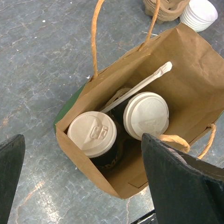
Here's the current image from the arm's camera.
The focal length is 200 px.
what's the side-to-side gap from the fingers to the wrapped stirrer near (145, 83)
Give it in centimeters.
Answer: Right: 10.8 centimeters.
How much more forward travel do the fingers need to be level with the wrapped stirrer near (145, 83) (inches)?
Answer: 7.1 inches.
